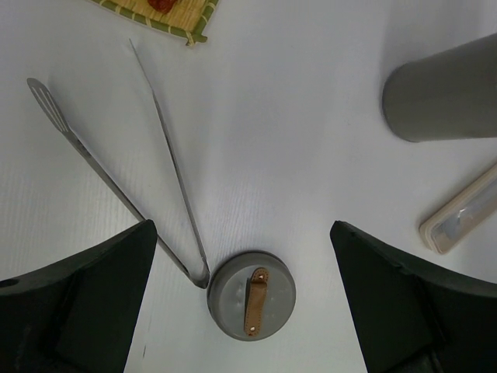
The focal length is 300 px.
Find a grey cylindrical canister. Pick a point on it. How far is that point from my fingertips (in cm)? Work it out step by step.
Where the fingertips would meet: at (245, 228), depth ≈ 14.9 cm
Grey cylindrical canister: at (440, 96), depth ≈ 30.5 cm
Forward = object depth - fingertip depth = 30.5 - 14.9 = 15.6 cm
Right of the fingertips ≈ 19.7 cm
Down from the fingertips ≈ -11.4 cm
Straight-line distance = sqrt(forward^2 + right^2 + down^2) = sqrt(15.6^2 + 19.7^2 + (-11.4)^2) = 27.6 cm
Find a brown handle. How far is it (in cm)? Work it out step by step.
Location: (258, 291)
Edge pixels: (251, 336), (261, 268)
Span in pixels = sqrt((261 - 251)^2 + (336 - 268)^2) = 69 px
Physical span ≈ 8.3 cm
Depth = focal length * physical span / span in pixels = 300 * 8.3 / 69 = 36.1 cm
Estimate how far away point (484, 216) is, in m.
0.44
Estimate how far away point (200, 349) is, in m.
0.37
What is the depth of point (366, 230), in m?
0.41
